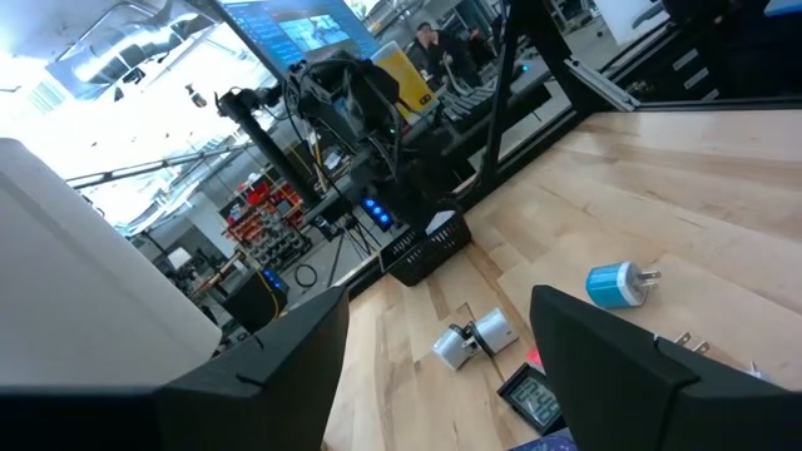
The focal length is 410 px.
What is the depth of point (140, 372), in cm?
31.4
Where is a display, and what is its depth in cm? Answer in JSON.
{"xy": [293, 30], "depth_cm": 108.5}
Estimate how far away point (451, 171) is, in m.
1.05
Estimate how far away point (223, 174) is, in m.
3.95
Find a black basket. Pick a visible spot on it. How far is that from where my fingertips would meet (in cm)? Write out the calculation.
Where the fingertips would meet: at (442, 300), depth ~ 11.0 cm
Black basket: at (416, 252), depth ~ 61.6 cm
Forward = object depth - fingertip depth = 61.6 - 11.0 = 50.6 cm
Right of the fingertips ~ 0.8 cm
Down from the fingertips ~ 1.5 cm
Distance = sqrt(forward**2 + right**2 + down**2) = sqrt(50.6**2 + 0.8**2 + 1.5**2) = 50.6 cm
